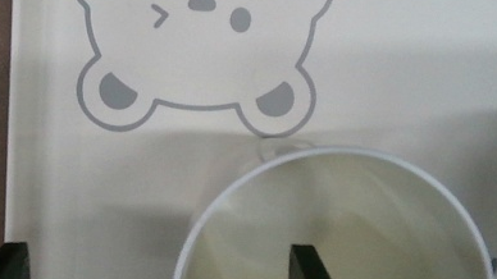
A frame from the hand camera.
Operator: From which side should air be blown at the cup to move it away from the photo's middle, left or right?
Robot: left
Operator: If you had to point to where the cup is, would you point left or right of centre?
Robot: right
